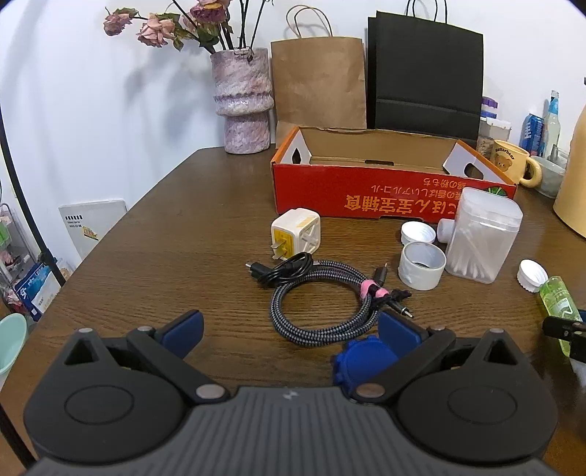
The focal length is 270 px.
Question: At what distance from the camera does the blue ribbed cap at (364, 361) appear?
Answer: Around 16 cm.

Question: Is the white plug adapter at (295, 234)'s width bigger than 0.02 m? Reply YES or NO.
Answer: YES

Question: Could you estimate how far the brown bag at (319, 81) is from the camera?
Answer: Estimated at 52 cm.

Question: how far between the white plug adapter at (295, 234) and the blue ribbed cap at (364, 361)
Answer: About 13 cm.

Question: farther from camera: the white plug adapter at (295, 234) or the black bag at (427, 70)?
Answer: The black bag.

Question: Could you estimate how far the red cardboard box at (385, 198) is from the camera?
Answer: Somewhere near 31 cm.

